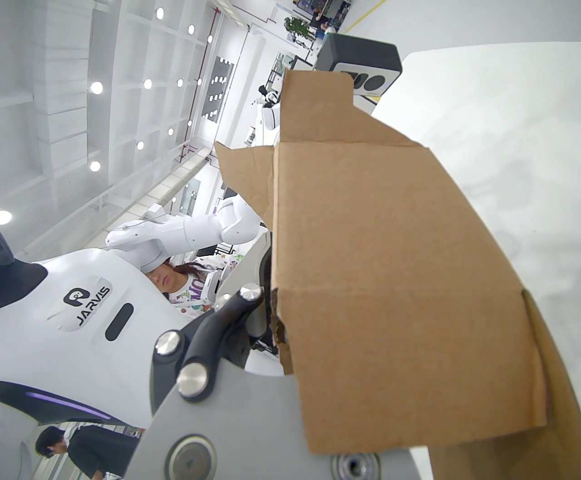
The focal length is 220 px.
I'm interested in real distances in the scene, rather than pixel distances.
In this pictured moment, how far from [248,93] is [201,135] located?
1828 millimetres

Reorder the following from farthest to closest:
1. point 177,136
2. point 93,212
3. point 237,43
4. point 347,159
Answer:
point 177,136 > point 237,43 > point 93,212 > point 347,159

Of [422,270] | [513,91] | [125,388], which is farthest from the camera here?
[125,388]

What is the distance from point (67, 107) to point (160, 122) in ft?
7.110

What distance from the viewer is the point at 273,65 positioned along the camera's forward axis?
17.371 ft

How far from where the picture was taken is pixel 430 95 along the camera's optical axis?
1.297 feet

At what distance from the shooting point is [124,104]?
13.851 feet

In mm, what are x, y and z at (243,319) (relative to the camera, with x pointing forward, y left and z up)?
(77, 16, -33)

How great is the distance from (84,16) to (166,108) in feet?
7.882

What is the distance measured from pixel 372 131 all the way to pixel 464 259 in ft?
0.245

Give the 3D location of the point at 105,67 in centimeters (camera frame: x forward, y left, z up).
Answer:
(365.5, 333.7, 287.2)

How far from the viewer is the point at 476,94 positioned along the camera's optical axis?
0.986 ft

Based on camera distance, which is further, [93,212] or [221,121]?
[221,121]

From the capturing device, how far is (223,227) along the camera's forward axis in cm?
55.1

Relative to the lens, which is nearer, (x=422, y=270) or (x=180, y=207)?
(x=422, y=270)

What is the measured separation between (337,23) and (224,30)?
3.370 metres

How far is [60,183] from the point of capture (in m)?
3.652

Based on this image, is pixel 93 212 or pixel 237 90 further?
pixel 237 90

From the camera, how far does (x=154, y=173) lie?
5.779 meters

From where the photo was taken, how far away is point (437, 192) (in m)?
0.086

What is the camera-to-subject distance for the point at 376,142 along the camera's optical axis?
0.109 m

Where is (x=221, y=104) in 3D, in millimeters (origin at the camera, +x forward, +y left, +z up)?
(6039, 1866, 3409)

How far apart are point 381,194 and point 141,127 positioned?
20.778ft
